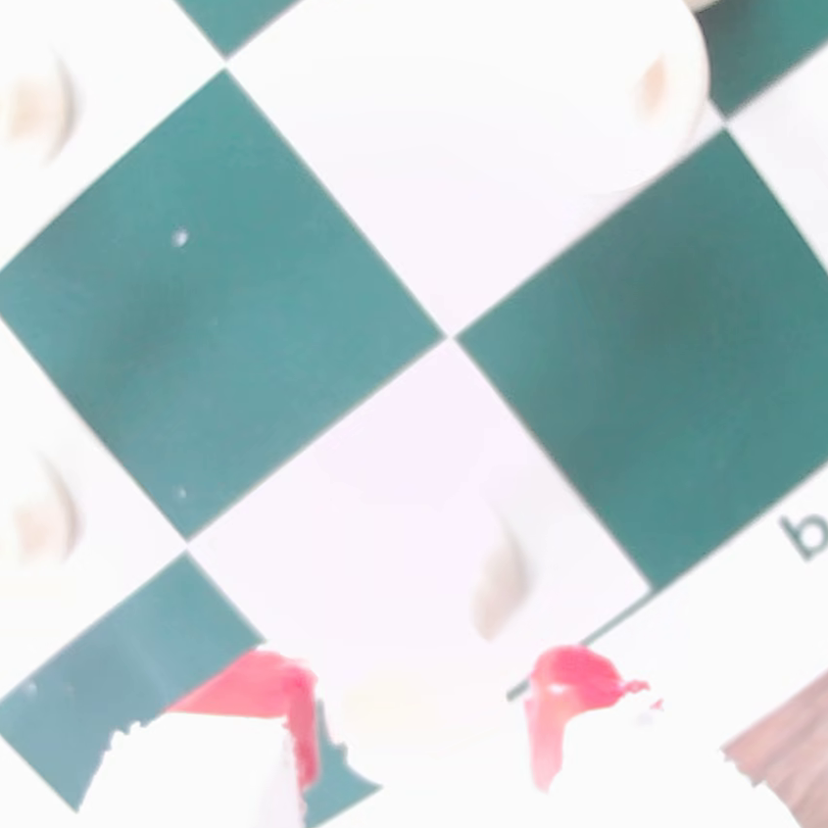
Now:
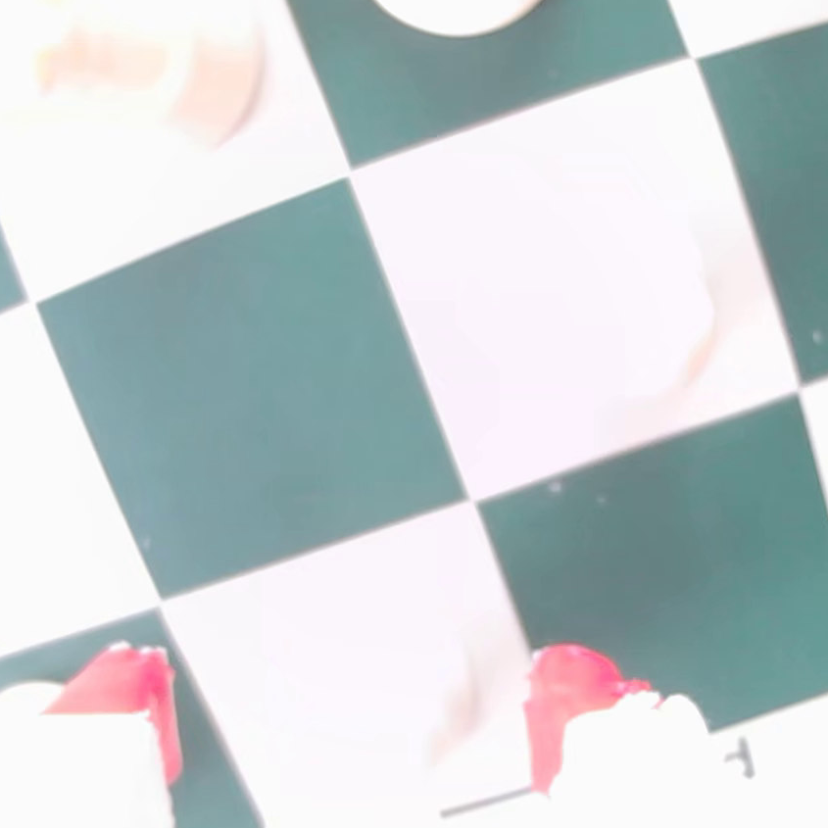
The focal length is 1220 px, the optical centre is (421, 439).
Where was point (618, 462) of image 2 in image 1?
[64, 651]
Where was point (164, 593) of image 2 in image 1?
out of view
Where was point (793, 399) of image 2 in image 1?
[183, 554]
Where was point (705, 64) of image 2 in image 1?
out of view
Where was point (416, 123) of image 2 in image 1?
out of view
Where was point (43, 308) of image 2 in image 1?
out of view
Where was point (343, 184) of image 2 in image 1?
out of view
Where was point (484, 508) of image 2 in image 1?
out of view
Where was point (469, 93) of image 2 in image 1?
out of view
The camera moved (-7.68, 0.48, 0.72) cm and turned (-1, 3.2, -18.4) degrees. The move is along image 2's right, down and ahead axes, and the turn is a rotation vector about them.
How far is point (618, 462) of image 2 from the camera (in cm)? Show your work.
Same point in image 1: (64, 651)
Lens distortion: too large to triangulate
Depth ~ 12.8 cm
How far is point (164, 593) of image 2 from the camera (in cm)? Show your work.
Same point in image 1: out of view, so can't triangulate
Depth ~ 13.4 cm
